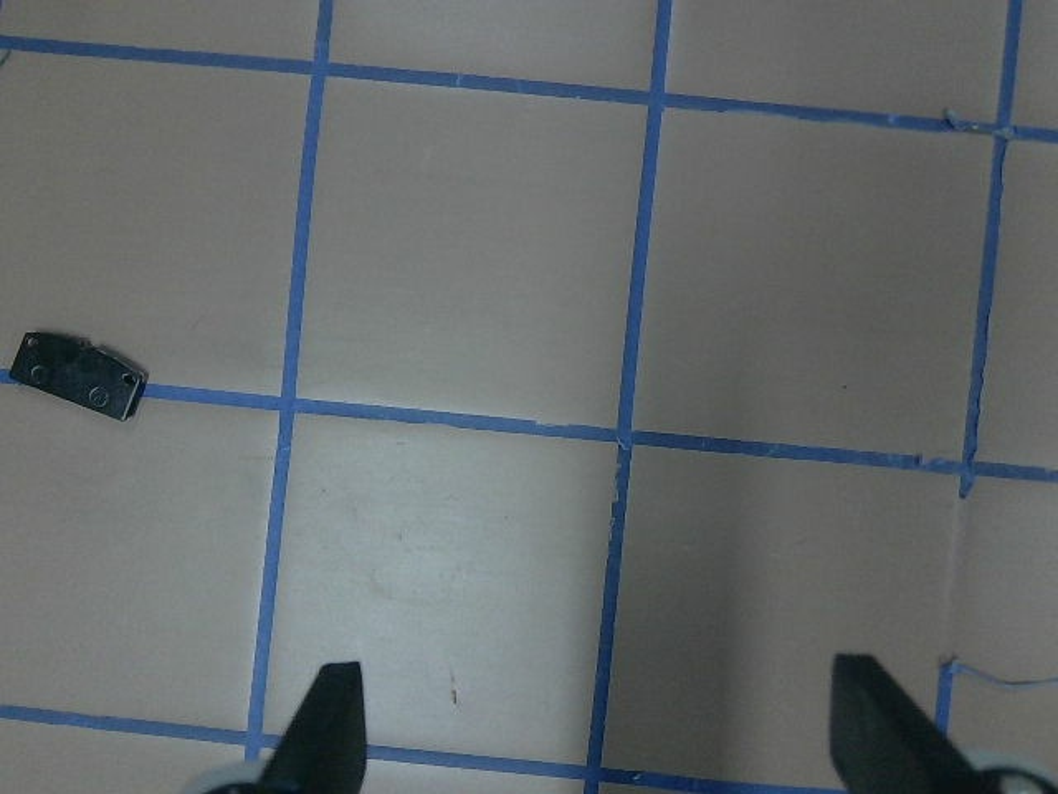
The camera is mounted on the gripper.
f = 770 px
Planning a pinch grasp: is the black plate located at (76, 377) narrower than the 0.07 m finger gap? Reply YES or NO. YES
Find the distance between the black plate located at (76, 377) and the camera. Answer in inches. 21.0 in
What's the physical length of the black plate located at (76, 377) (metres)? 0.092 m
